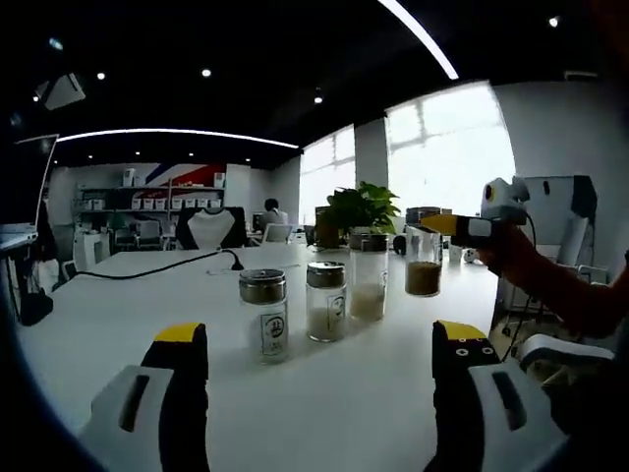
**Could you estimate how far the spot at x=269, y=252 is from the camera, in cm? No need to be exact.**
About 100 centimetres

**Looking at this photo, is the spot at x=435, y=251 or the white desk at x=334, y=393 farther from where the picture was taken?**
The spot at x=435, y=251

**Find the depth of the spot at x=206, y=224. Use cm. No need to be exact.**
About 113 centimetres

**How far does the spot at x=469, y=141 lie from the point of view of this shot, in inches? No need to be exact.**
About 68 inches

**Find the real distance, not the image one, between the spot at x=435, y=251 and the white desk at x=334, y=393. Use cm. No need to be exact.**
About 21 centimetres

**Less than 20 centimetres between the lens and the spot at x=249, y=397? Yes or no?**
Yes

